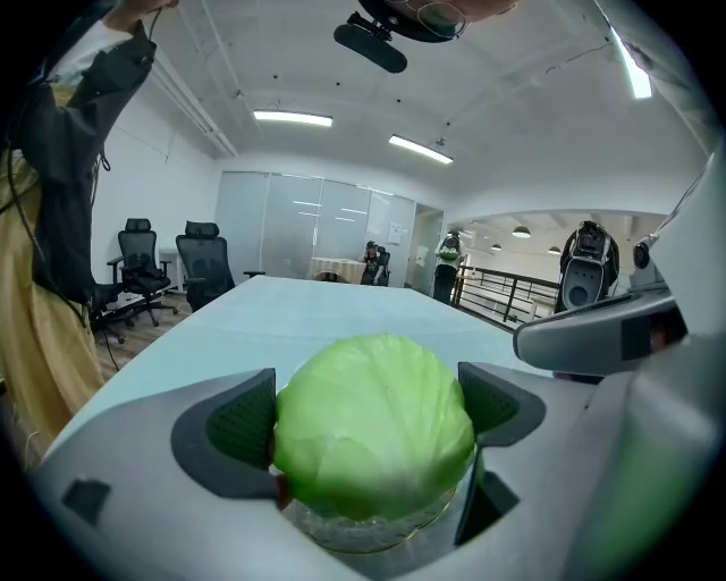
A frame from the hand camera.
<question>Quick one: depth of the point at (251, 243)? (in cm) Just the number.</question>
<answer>280.1</answer>
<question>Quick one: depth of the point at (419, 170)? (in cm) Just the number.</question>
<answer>339.0</answer>
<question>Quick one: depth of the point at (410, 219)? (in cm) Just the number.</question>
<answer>364.4</answer>
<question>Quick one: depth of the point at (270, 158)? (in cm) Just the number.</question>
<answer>252.6</answer>
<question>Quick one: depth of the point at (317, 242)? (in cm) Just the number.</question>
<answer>318.6</answer>
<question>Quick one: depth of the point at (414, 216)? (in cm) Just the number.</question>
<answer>365.8</answer>
